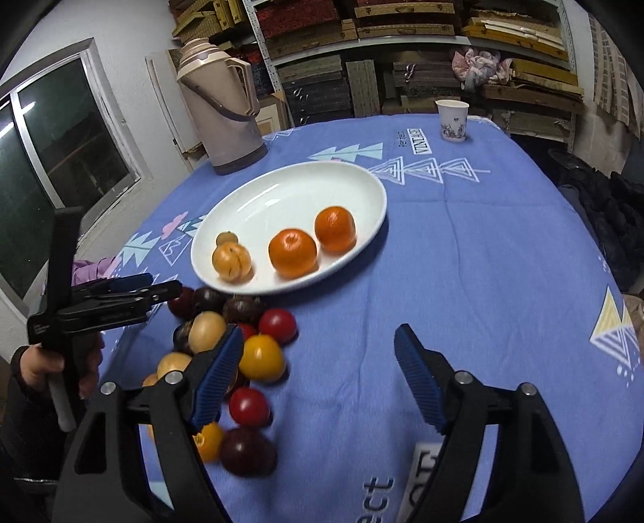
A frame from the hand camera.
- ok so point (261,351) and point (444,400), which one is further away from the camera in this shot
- point (261,351)
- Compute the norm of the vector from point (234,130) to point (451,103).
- 49.5 centimeters
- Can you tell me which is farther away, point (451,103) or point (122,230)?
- point (122,230)
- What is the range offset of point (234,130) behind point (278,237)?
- 27.1 centimeters
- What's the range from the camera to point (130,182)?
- 115.8 centimeters
